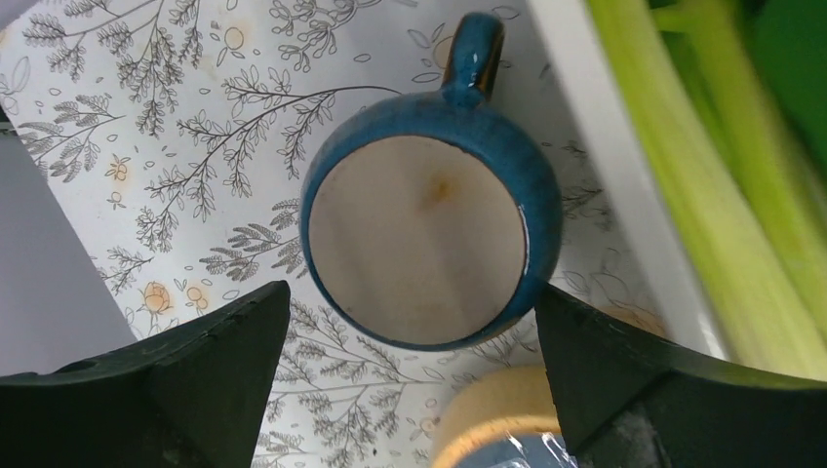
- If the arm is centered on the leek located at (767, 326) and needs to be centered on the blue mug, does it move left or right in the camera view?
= left
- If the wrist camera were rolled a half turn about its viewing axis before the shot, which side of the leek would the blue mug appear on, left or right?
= right
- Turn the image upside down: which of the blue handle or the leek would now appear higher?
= the leek
